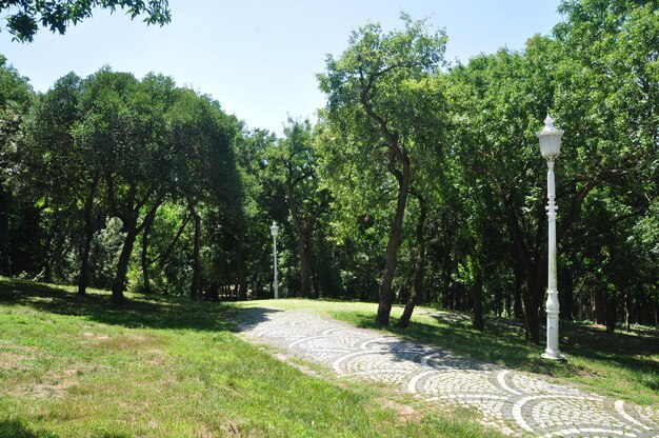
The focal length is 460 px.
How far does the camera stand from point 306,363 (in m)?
10.5

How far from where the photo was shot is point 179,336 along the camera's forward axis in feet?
42.3

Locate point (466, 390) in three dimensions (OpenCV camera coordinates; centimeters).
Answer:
(249, 310, 835)

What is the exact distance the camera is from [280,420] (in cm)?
620

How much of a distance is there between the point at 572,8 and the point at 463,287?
2479cm

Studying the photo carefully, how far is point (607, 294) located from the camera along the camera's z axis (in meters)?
31.5

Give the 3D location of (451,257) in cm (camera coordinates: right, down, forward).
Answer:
(685, 217, 2595)

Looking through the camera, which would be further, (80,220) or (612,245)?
(80,220)

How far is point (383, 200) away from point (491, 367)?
30.2ft

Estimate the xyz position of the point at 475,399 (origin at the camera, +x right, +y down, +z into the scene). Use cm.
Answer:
(247, 306, 782)

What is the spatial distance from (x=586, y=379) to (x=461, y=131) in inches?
362

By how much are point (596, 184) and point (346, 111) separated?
8.08 meters

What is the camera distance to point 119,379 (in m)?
7.56

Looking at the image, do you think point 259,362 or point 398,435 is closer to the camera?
point 398,435

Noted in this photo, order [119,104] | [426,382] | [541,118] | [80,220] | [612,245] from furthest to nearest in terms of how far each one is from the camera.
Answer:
[80,220] → [612,245] → [119,104] → [541,118] → [426,382]

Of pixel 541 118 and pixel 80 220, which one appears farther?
pixel 80 220

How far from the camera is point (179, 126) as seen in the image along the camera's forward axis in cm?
1838

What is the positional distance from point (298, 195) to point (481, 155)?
777 inches

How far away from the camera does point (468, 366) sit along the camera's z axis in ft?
33.5

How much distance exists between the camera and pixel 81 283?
22.0 m

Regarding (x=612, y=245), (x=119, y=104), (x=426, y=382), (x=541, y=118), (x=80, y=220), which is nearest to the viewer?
(x=426, y=382)

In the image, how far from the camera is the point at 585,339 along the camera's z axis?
68.2 ft

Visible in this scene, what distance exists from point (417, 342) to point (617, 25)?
14415mm
